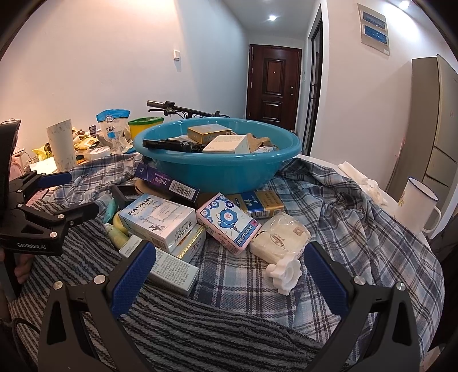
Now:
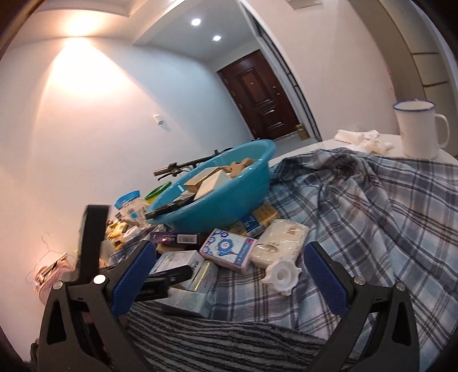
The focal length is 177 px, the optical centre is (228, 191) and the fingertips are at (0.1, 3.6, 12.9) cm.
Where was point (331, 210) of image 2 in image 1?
[329, 228]
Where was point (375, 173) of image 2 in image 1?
[373, 218]
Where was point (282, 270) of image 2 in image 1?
[289, 268]
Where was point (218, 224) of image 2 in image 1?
[215, 187]
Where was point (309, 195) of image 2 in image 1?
[313, 205]
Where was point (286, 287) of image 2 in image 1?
[287, 286]
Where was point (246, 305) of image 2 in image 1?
[236, 292]
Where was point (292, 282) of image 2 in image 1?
[292, 283]
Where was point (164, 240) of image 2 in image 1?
[154, 181]
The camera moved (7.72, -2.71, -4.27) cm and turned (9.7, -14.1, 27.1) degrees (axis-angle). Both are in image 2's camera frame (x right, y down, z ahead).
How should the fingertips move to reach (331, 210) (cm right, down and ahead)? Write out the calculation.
In image 1: (329, 228)
Lens distortion: too large to triangulate
Estimated depth: about 23.3 cm
Right of the camera: about 15.7 cm
Down from the camera: about 2.9 cm
Offset = (right, down, depth) - fingertips = (15.7, 2.9, 23.3) - (0.1, 3.6, 12.9) = (15.6, -0.7, 10.4) cm
If I closed now, would that point be between the fingertips? no
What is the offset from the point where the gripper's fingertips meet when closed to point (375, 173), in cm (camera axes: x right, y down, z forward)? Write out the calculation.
In image 1: (373, 218)
Lens distortion: too large to triangulate
Estimated depth: about 20.4 cm
Right of the camera: about 23.1 cm
Down from the camera: about -2.8 cm
Offset = (right, down, depth) - fingertips = (23.1, -2.8, 20.4) - (0.1, 3.6, 12.9) = (23.0, -6.4, 7.5) cm
If I closed now, would that point be between the fingertips? no
